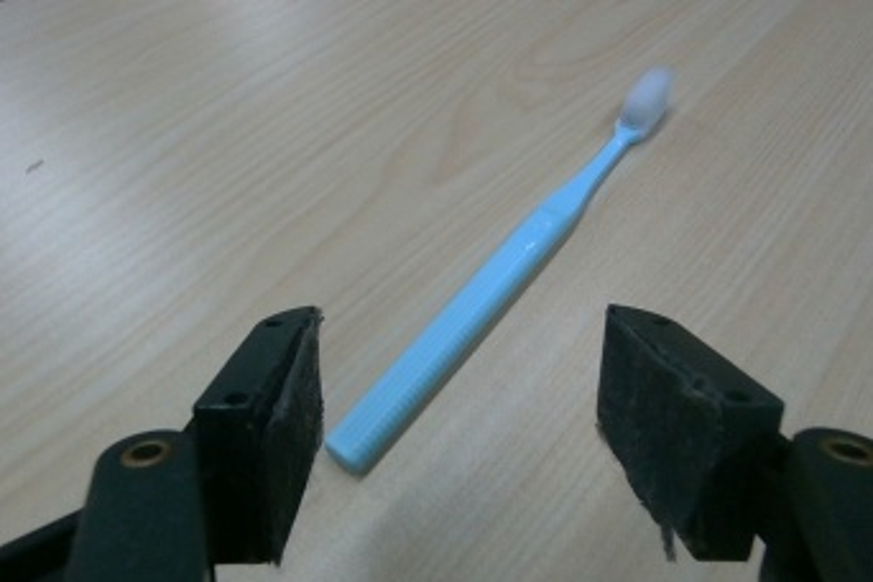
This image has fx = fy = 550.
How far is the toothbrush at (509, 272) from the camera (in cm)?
16.8
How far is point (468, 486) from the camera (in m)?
0.136
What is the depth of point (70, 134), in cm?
25.1
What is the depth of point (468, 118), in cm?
22.7
